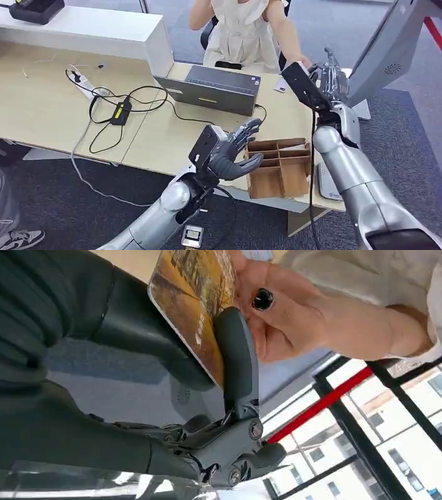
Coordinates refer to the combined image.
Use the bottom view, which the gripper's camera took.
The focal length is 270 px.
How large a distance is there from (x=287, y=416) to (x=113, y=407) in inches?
103.86

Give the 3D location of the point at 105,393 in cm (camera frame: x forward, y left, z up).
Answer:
(203.0, 83.9, -13.7)

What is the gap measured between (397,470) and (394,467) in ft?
0.139

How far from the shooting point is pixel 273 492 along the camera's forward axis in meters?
3.782

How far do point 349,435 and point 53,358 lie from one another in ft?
10.102

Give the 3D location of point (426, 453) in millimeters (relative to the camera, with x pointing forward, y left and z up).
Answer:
(2732, -2193, -841)

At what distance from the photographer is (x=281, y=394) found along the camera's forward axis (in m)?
3.683

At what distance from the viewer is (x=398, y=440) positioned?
2.962m

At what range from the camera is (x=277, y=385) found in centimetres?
347.4

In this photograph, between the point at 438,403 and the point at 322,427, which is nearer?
the point at 438,403

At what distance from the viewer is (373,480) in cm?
301.5

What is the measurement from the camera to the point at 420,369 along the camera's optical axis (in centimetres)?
95.4

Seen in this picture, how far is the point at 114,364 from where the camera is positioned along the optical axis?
5.979 ft

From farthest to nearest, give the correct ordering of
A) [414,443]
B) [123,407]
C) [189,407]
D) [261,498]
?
[261,498] > [414,443] > [123,407] > [189,407]

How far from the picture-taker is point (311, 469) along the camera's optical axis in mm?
3570

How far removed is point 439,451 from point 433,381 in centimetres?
80.5

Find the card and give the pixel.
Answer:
(193, 287)

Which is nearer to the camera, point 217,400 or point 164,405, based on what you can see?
point 217,400
